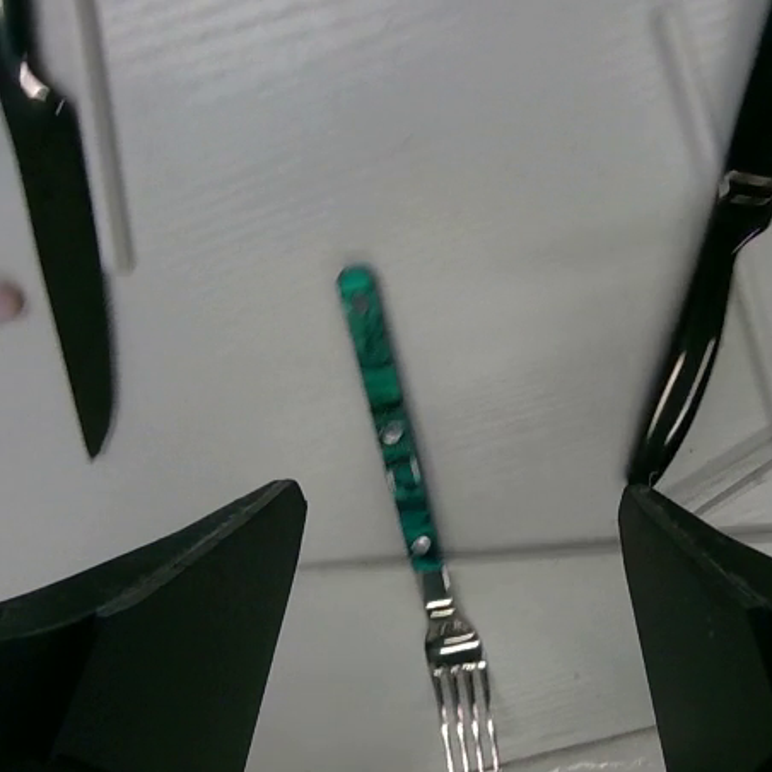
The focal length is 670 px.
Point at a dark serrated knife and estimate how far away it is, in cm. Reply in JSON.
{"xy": [41, 120], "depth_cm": 19.4}
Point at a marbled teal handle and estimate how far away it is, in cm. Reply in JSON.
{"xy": [357, 286], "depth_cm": 21.6}
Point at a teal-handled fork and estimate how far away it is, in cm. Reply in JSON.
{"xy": [451, 644], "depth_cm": 28.0}
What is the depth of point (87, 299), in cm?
21.5
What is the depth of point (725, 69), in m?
0.197
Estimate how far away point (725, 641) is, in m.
0.086
